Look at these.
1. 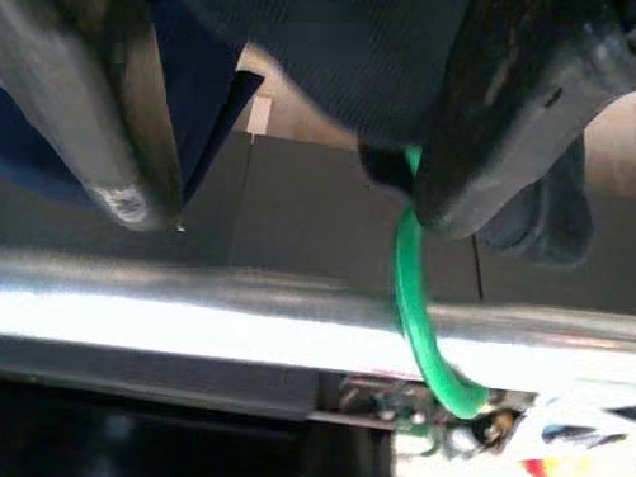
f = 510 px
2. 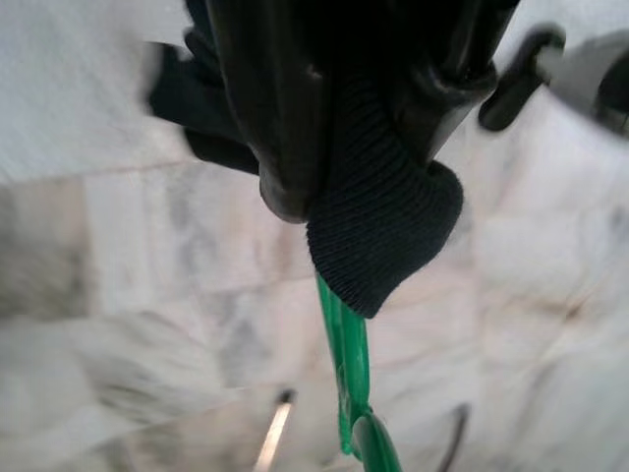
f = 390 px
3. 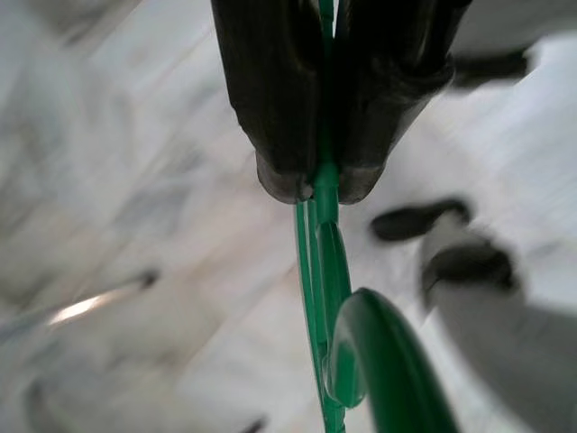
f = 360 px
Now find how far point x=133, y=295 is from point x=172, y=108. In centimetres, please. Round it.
43

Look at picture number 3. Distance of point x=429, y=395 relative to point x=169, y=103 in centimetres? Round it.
74

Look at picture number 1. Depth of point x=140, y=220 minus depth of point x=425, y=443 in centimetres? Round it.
-90

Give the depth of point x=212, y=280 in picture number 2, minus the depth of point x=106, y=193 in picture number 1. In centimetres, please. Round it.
74

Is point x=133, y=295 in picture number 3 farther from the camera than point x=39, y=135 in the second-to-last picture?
yes

